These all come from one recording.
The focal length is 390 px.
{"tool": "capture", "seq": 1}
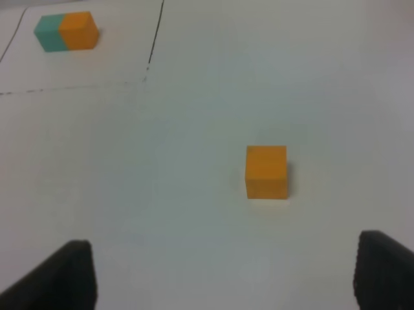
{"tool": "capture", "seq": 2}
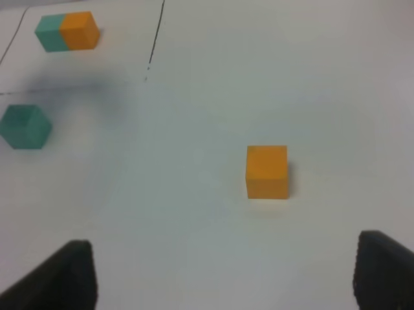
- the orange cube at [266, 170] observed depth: 37.8 cm
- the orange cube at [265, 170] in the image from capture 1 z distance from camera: 37.8 cm
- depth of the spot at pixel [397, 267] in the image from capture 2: 9.5 cm
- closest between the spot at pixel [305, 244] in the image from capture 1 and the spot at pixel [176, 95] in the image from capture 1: The spot at pixel [305, 244] in the image from capture 1
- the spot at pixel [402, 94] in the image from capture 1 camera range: 46.3 cm
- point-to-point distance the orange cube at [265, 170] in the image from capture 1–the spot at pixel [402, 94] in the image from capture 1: 20.9 cm
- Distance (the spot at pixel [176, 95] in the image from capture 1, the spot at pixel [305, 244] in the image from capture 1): 25.5 cm
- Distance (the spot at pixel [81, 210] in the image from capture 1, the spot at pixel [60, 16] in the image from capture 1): 34.0 cm
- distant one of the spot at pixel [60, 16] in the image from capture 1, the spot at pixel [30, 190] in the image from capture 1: The spot at pixel [60, 16] in the image from capture 1
